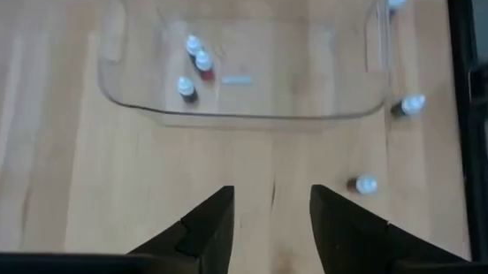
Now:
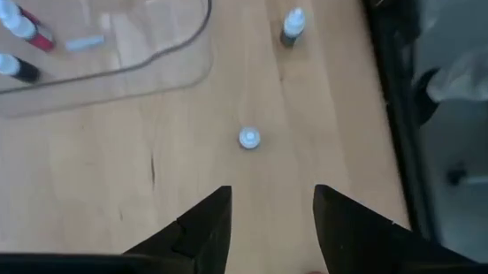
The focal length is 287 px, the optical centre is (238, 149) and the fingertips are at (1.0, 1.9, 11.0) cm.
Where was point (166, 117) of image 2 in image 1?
[291, 153]
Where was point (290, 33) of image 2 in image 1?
[409, 111]
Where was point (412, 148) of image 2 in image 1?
[484, 217]
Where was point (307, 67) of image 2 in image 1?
[408, 137]
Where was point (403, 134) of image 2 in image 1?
[478, 204]
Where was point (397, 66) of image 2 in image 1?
[480, 150]
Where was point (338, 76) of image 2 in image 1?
[431, 149]
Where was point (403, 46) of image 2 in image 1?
out of view
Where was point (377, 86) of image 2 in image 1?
[459, 161]
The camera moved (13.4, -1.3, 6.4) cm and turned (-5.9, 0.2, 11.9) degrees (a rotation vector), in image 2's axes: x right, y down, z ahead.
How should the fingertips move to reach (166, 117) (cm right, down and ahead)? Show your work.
In image 1: (291, 153)
Lens distortion: small
With the camera's turn undone = (291, 153) rotated by (5.9, -0.2, -11.9) degrees = (287, 113)
Disparity in x = 287 - 166 = 121 px
Pixels from centre = 287 - 238 = 49 px
Depth = (focal length × move right - pixels from centre × move ahead) / disparity = (287 × 13.4 - 49 × 6.4) / 121 = (3845.8 - 313.6) / 121 = 3532.2 / 121 = 29.2 cm
Right of the camera = (x - centre x) × depth / focal length = (166 - 238) × 29.2 / 287 = -7.3 cm
Down from the camera = (y - centre y) × depth / focal length = (117 - 149) × 29.2 / 287 = -3.3 cm
From the fingertips = (right, down, depth) - fingertips = (-7.3, -3.3, 29.2) - (1.0, 1.9, 11.0) = (-8.3, -5.2, 18.2) cm
Between the fingers? no
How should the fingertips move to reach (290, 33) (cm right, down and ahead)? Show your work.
In image 1: (409, 111)
Lens distortion: small
With the camera's turn undone = (409, 111) rotated by (5.9, -0.2, -11.9) degrees = (397, 45)
Disparity in x = 397 - 290 = 107 px
Pixels from centre = 397 - 238 = 159 px
Depth = (focal length × move right - pixels from centre × move ahead) / disparity = (287 × 13.4 - 159 × 6.4) / 107 = (3845.8 - 1017.6) / 107 = 2828.2 / 107 = 26.4 cm
Right of the camera = (x - centre x) × depth / focal length = (290 - 238) × 26.4 / 287 = 4.8 cm
Down from the camera = (y - centre y) × depth / focal length = (33 - 149) × 26.4 / 287 = -10.7 cm
From the fingertips = (right, down, depth) - fingertips = (4.8, -10.7, 26.4) - (1.0, 1.9, 11.0) = (3.8, -12.6, 15.4) cm
Between the fingers? no
